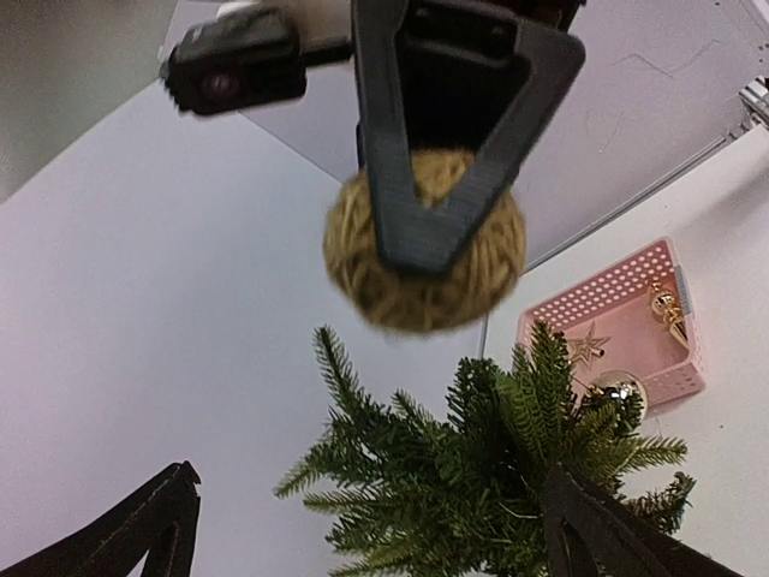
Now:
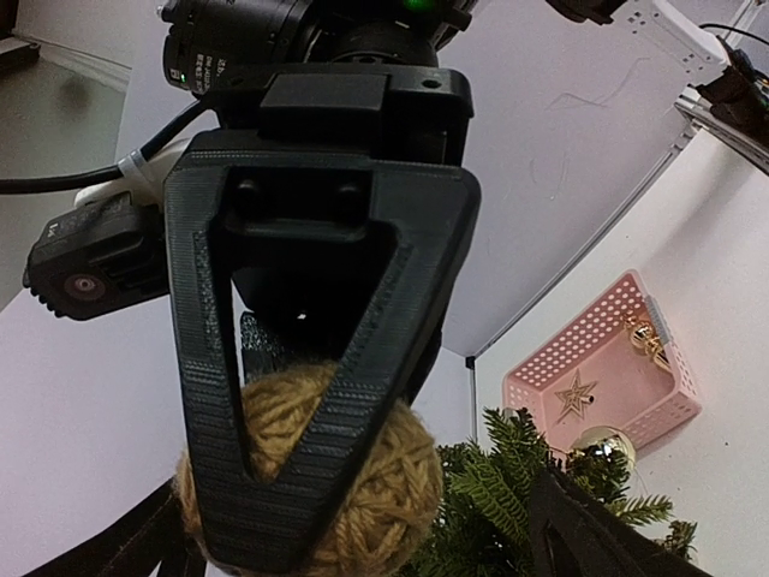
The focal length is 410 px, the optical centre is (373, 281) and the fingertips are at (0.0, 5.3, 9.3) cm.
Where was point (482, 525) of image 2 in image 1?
[499, 440]
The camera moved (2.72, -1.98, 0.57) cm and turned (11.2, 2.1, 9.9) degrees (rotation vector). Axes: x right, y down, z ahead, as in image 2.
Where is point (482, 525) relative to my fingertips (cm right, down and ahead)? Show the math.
Same point in image 1: (499, 440)
Lens distortion: significant, but it mostly cancels in the depth
Corrected for the turn = (499, 440) rotated by (-11.2, -2.1, -9.9) degrees = (529, 512)
Disparity in x = 529 − 482 = 47 px
Pixels from centre = 529 − 373 = 156 px
Depth = (focal length × move right − pixels from centre × move ahead) ÷ disparity = (410 × 2.72 − 156 × 0.57) ÷ 47 = (1115.2 − 88.92) ÷ 47 = 1026.28 ÷ 47 = 21.8 cm
Right of the camera ≈ 6.8 cm
Down from the camera ≈ 15.1 cm
Offset = (right, down, depth) − fingertips = (6.8, 15.1, 21.8) − (0.0, 5.3, 9.3) = (6.8, 9.8, 12.5) cm
If I closed now, would that point be between the fingertips? no
